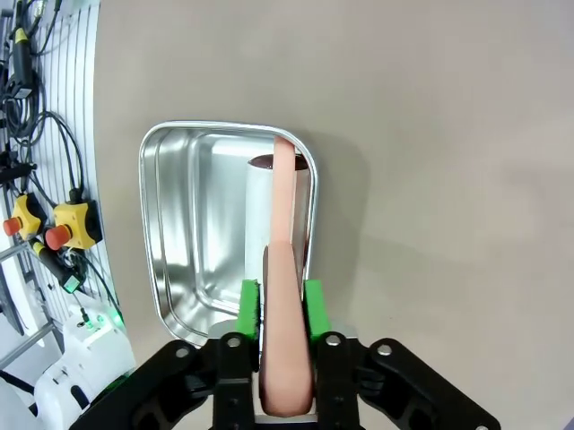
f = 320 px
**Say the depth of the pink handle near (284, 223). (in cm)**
roughly 18.8 cm

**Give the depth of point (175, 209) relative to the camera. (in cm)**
roughly 25.7 cm

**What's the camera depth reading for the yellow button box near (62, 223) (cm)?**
roughly 48.7 cm

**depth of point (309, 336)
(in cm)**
roughly 12.5 cm

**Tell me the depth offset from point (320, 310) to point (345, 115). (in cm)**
roughly 7.8 cm

